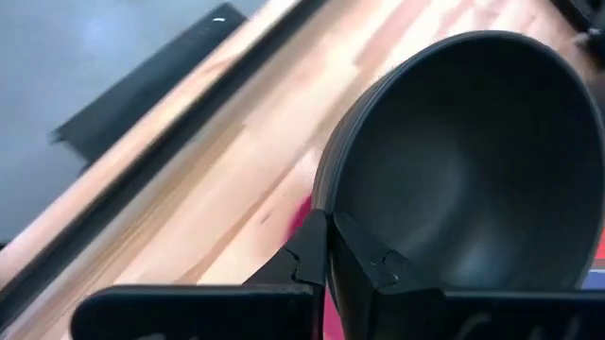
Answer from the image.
Between the black bowl at pixel x=469, y=161 and point x=383, y=258, how far is it?
Options: 0.136 m | 0.020 m | 0.038 m | 0.072 m
0.136 m
From the camera's point of view, is the black bowl at pixel x=469, y=161 more than 0.07 m away?
Options: Yes | No
Yes
Say which is nearer to the lens: point x=383, y=258 or point x=504, y=143.
Options: point x=504, y=143 | point x=383, y=258
point x=383, y=258
Does point x=471, y=185 appear deeper in the image than point x=275, y=66?
Options: No | Yes
No
What's the camera's distance to point x=139, y=22?
Options: 3.283 m | 1.637 m | 2.318 m | 1.156 m
1.156 m
How far from the camera would you say point x=317, y=53 is?
Options: 0.356 m | 0.251 m | 0.717 m | 0.505 m
0.356 m
